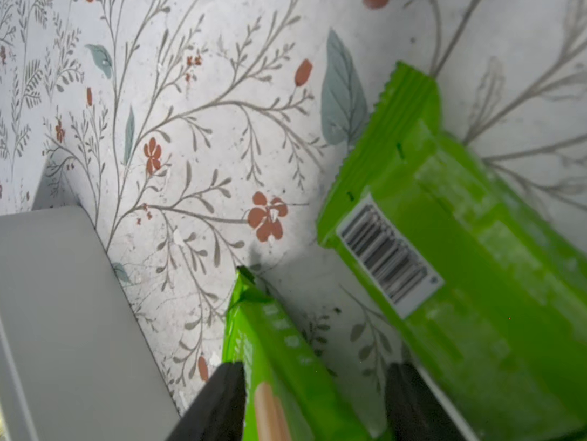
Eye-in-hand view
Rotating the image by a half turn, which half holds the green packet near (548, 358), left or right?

left

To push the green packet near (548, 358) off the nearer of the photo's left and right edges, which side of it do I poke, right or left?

left

